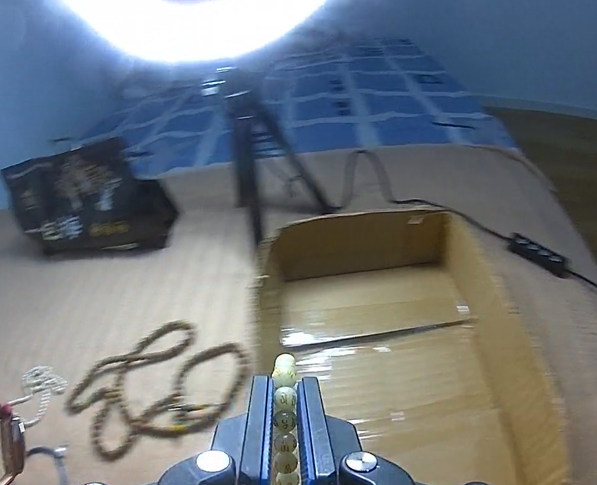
The depth of the surface at (103, 309) is 14.8 in.
distance from the surface at (479, 186) to the surface at (498, 470) is roughly 14.5 in
From where the picture was taken, the surface at (498, 470) is about 7.8 in away.
From the lens, the surface at (402, 5) is about 52.0 in away.
Depth comparison of the surface at (164, 311) and the surface at (479, 186): the farther is the surface at (479, 186).
The surface at (369, 205) sits 18.0 in from the camera.
